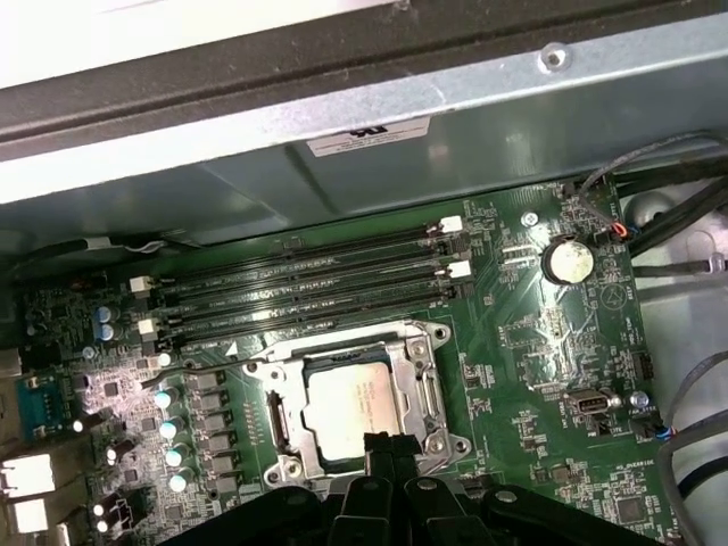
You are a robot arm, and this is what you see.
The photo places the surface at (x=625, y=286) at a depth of eight inches.
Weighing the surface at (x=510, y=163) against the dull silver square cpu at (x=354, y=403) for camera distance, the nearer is the surface at (x=510, y=163).
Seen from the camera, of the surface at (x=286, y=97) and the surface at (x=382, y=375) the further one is the surface at (x=382, y=375).
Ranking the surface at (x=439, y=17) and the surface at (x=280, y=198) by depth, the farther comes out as the surface at (x=280, y=198).
